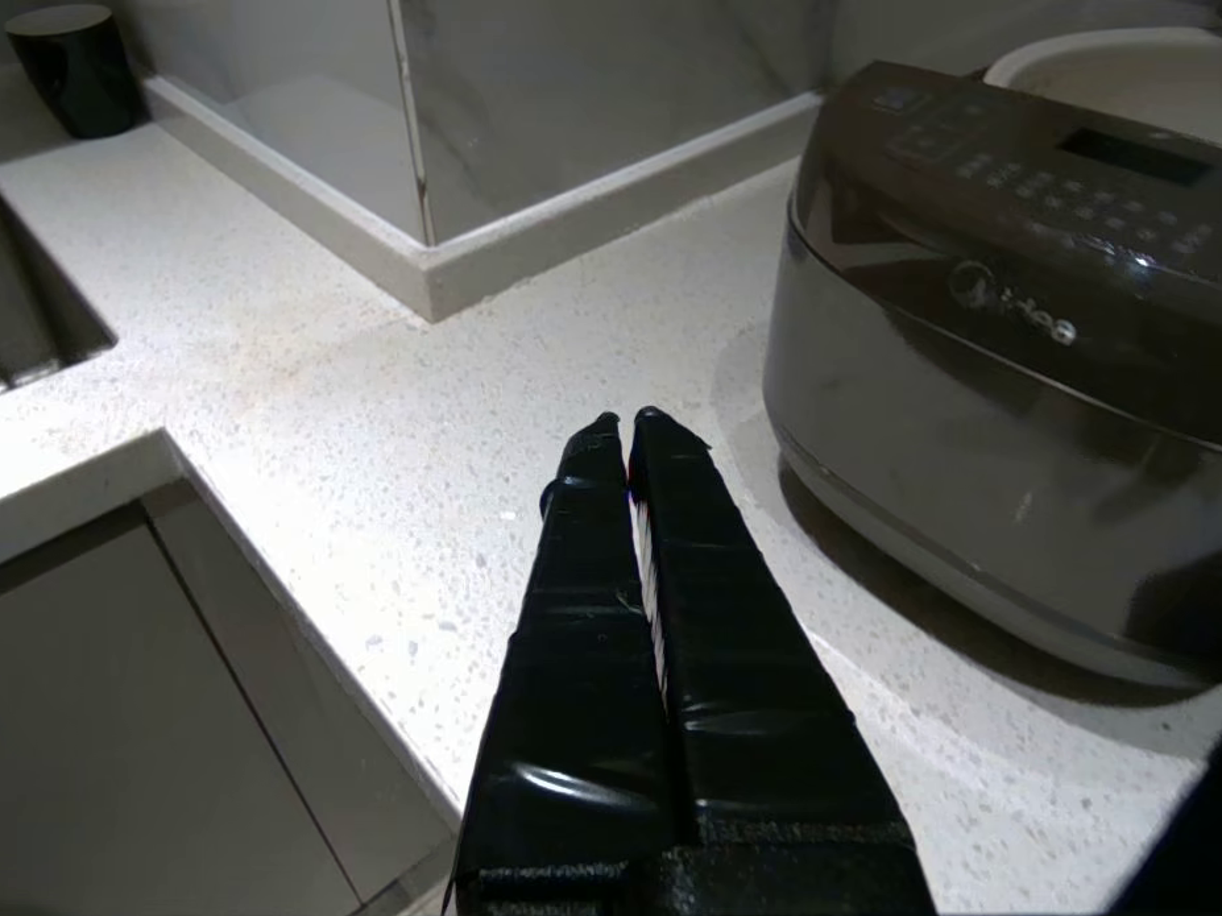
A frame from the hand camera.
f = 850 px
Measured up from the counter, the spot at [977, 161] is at 191 millimetres.
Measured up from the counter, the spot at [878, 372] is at 122 millimetres.
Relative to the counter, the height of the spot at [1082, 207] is 191 millimetres.
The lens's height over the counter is 313 millimetres.
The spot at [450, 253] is 38 millimetres above the counter.
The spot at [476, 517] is 0 millimetres above the counter.
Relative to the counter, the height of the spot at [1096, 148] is 196 millimetres.
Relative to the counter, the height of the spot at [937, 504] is 83 millimetres.
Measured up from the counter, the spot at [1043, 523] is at 98 millimetres.
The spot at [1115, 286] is 183 millimetres above the counter.
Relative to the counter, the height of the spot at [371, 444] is 0 millimetres.
